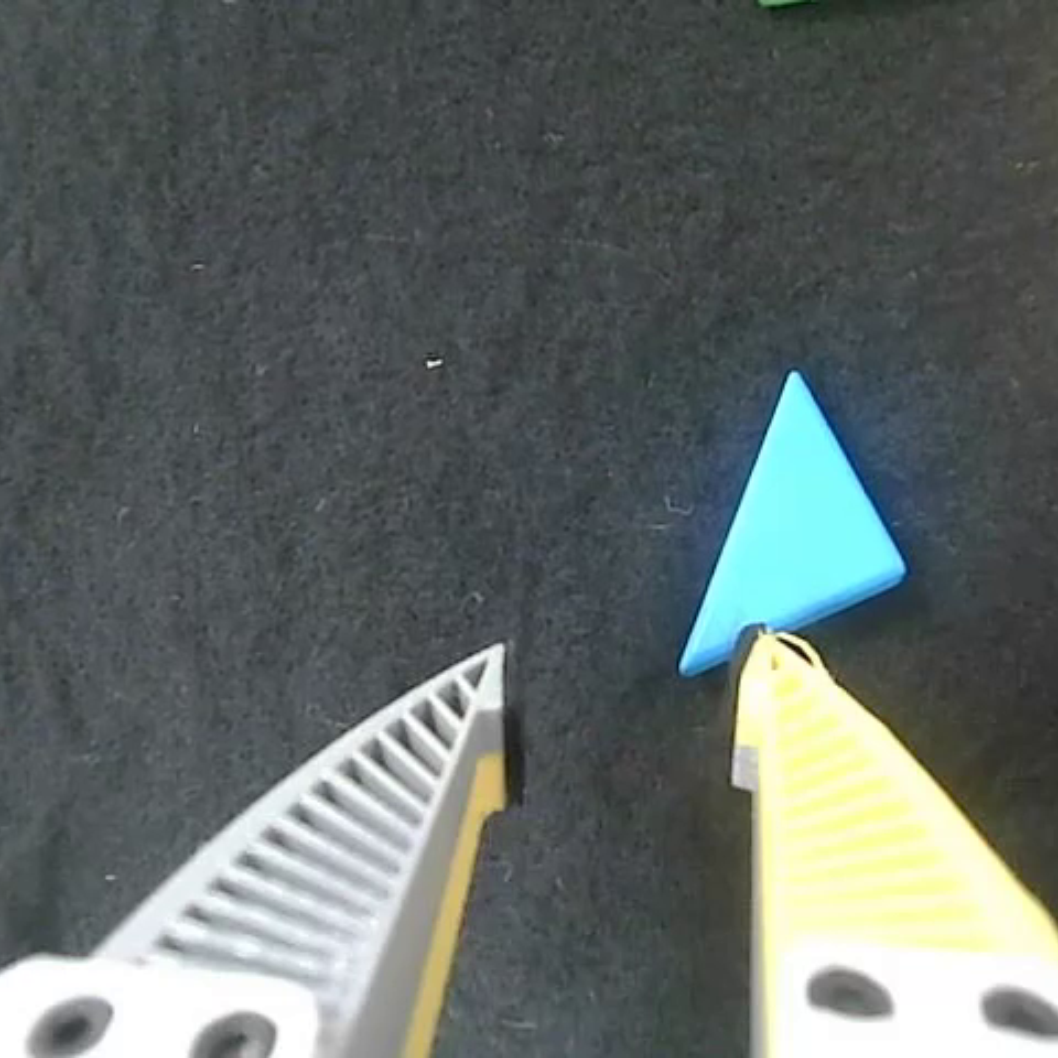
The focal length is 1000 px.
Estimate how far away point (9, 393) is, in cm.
19.0
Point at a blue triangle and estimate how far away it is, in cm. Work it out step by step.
Location: (796, 532)
Opposite edges: (733, 520), (898, 583)
Size in the image = sqrt((898 - 733)**2 + (583 - 520)**2) = 177 px
True size ~ 2.4 cm
Distance = focal length * true size / size in the image = 1000 * 2.4 / 177 = 13.6 cm
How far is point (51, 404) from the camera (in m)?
0.187
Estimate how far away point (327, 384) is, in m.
0.173
